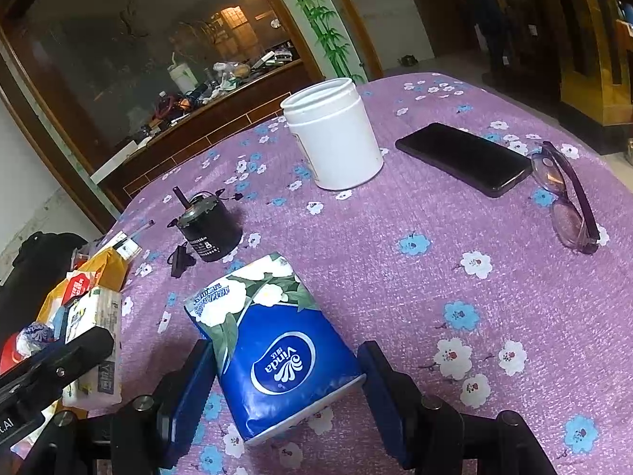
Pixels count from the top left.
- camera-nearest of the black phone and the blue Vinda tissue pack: The blue Vinda tissue pack
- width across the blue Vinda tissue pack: 5cm
